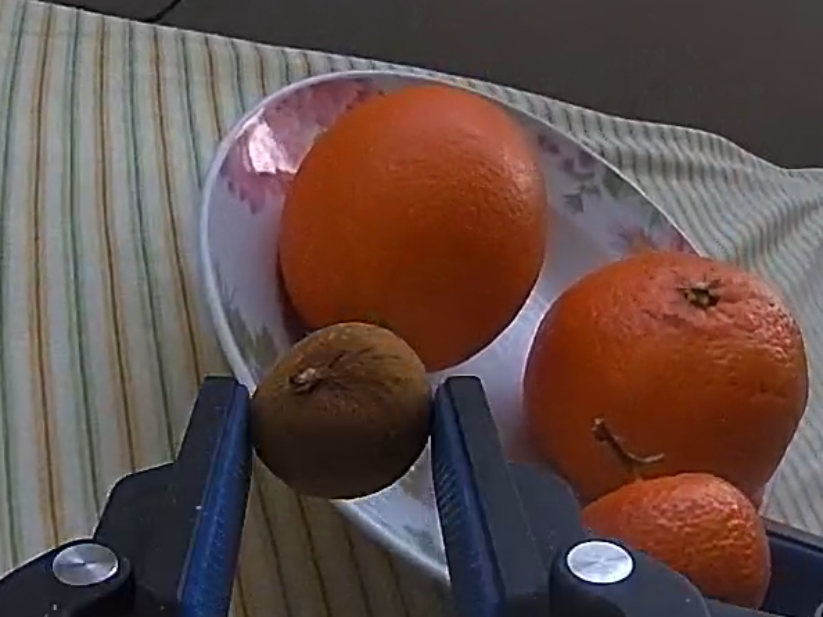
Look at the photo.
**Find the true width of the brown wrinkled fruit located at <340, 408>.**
3 cm.

